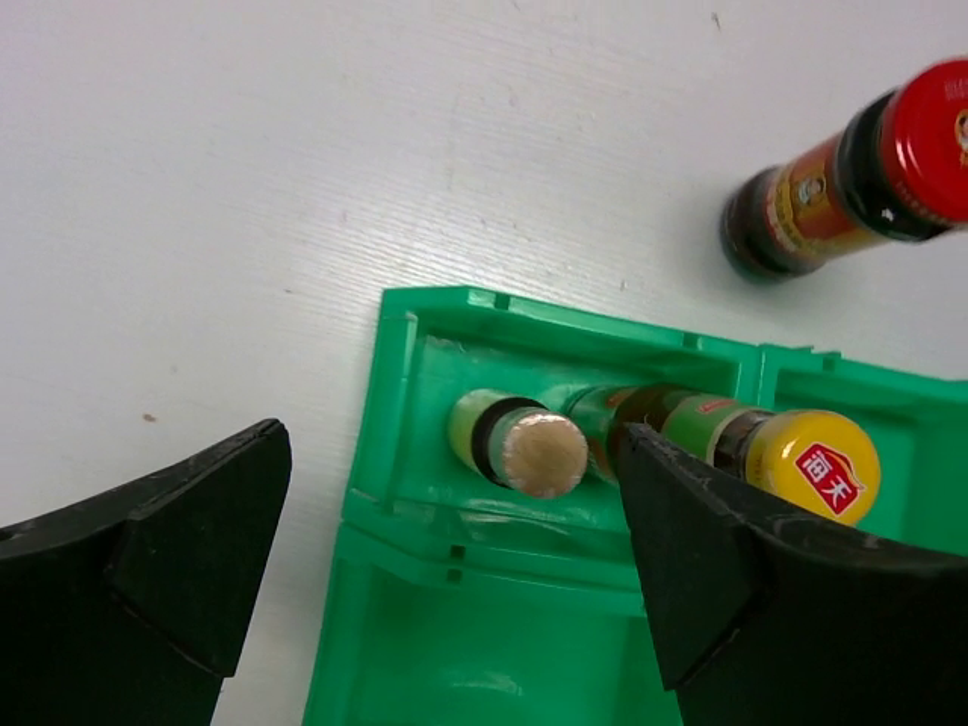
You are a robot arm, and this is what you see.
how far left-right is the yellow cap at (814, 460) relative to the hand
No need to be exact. From here, 10 centimeters right.
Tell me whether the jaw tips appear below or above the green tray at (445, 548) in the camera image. The jaw tips appear above the green tray at (445, 548) in the camera image.
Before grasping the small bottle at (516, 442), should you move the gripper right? Yes
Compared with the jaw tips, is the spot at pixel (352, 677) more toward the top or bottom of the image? The spot at pixel (352, 677) is nearer the bottom of the image than the jaw tips.
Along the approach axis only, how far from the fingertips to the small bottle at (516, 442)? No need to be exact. Looks like 2 centimeters.
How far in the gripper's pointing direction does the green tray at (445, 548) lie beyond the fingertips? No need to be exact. Approximately 2 centimeters.
